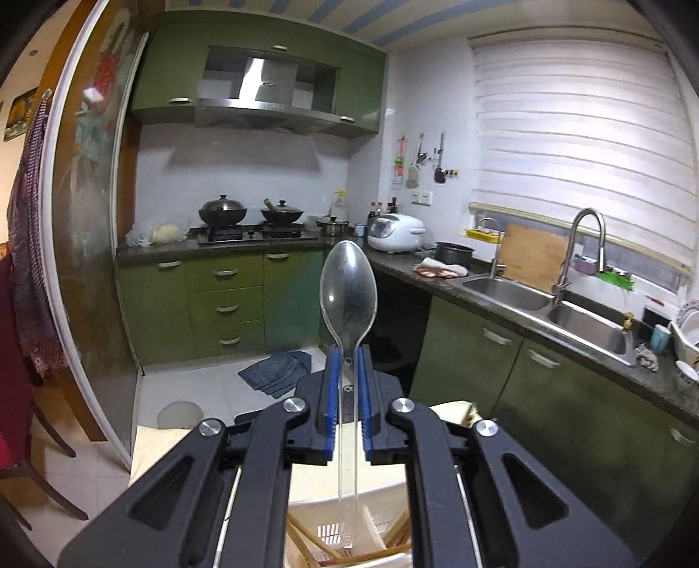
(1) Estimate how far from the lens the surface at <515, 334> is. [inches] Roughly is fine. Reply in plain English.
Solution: The range from the camera to the surface at <515, 334> is 28 inches.
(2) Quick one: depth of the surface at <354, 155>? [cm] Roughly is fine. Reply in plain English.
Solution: In this image, the depth of the surface at <354, 155> is roughly 205 centimeters.
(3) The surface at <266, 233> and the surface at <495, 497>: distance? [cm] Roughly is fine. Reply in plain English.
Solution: distance from the surface at <266, 233> to the surface at <495, 497> is roughly 175 centimeters
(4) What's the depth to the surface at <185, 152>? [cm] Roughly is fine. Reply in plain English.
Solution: Relative to the camera, the surface at <185, 152> sits at a depth of 144 centimeters.
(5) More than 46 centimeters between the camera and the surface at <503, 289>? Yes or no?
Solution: yes
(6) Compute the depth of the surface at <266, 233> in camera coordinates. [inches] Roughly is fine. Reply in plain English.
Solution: The estimated depth of the surface at <266, 233> from the camera is 65 inches.
